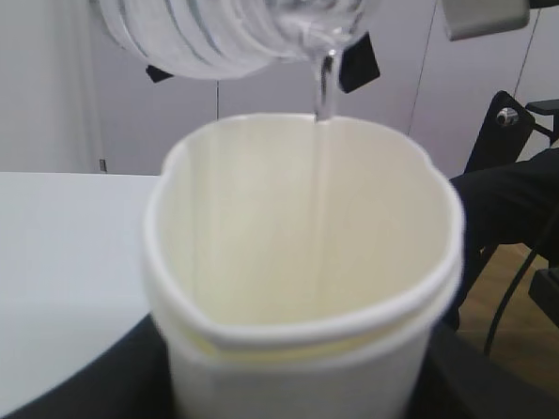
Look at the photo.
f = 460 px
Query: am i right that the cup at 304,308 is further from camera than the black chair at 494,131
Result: no
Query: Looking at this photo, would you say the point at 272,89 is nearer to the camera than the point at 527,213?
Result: no
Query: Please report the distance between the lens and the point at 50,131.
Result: 1.13 meters
